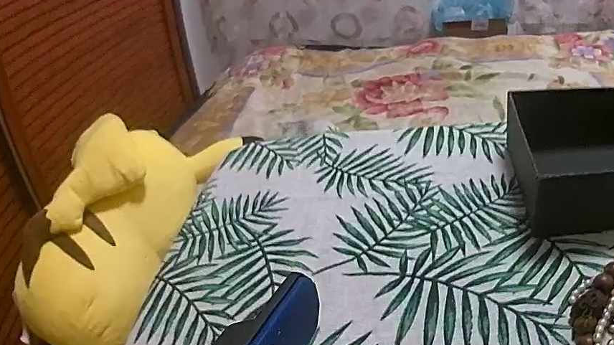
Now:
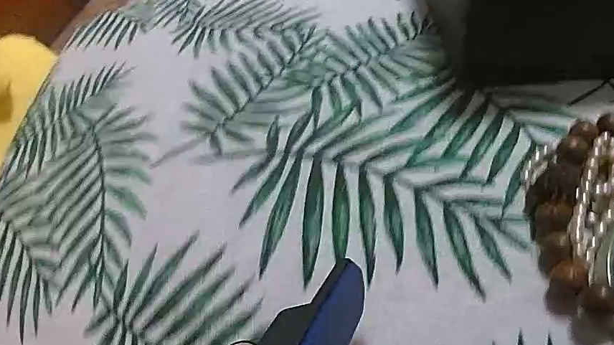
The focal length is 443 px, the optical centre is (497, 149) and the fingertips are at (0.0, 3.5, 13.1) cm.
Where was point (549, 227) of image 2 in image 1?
[580, 331]
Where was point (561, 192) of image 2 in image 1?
[590, 310]
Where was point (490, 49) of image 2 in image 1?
[553, 212]
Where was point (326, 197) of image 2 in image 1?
[440, 306]
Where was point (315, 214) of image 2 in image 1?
[432, 316]
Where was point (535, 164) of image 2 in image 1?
[580, 291]
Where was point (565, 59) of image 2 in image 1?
[608, 216]
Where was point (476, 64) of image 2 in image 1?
[544, 222]
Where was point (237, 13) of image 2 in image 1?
[367, 163]
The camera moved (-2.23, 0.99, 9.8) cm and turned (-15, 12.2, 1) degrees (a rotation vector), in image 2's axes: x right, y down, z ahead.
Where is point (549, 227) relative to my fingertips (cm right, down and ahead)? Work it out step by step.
Same point in image 1: (580, 331)
Lens distortion: too large to triangulate
Estimated depth ≈ 16.2 cm
Right of the camera = (x - centre x) * depth / focal length = (549 - 497) * 16.2 / 443 = 1.9 cm
Down from the camera = (y - centre y) * depth / focal length = (227 - 149) * 16.2 / 443 = 2.9 cm
Offset = (right, down, depth) - fingertips = (1.9, 2.9, 16.2) - (0.0, 3.5, 13.1) = (1.9, -0.6, 3.1) cm
Between the fingers? no
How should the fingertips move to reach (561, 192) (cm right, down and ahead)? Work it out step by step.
Same point in image 1: (590, 310)
Lens distortion: too large to triangulate
Estimated depth ≈ 16.9 cm
Right of the camera = (x - centre x) * depth / focal length = (561 - 497) * 16.9 / 443 = 2.4 cm
Down from the camera = (y - centre y) * depth / focal length = (192 - 149) * 16.9 / 443 = 1.6 cm
Offset = (right, down, depth) - fingertips = (2.4, 1.6, 16.9) - (0.0, 3.5, 13.1) = (2.4, -1.9, 3.8) cm
Between the fingers? no
